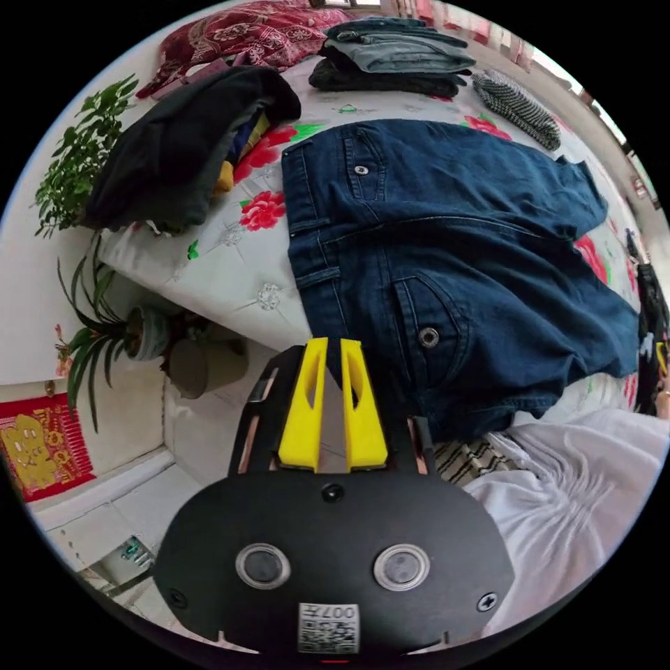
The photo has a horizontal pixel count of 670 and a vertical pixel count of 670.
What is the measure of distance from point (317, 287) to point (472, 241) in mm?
221

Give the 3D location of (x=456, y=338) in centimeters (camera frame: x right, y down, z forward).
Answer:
(12.9, -0.3, 19.1)

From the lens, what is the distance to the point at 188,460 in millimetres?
1438

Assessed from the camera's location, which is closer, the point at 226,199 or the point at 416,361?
the point at 416,361

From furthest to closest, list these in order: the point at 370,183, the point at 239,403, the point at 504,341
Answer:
1. the point at 239,403
2. the point at 370,183
3. the point at 504,341

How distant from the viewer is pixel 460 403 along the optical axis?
22.0 centimetres

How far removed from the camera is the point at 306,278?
0.254 metres

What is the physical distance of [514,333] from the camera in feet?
0.600

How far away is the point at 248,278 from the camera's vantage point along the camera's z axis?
271 millimetres

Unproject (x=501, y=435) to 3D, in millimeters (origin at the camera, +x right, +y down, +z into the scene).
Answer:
(240, 139, 208)

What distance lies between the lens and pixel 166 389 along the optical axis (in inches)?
60.16

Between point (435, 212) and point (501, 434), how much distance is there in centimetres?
32.2

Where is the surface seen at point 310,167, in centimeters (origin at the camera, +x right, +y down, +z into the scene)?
(-4.6, -28.3, 24.6)

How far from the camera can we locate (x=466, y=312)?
0.189 metres

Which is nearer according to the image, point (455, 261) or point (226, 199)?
point (455, 261)

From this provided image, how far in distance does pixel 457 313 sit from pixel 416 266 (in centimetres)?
8.0

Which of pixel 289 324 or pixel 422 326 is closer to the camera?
pixel 422 326

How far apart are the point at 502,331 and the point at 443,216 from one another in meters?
0.160

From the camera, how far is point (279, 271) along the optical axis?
0.868 ft

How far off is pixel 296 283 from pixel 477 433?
32.2 centimetres

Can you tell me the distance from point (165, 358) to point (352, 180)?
4.433 ft

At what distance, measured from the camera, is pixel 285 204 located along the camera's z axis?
0.861ft

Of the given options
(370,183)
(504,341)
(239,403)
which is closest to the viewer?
(504,341)
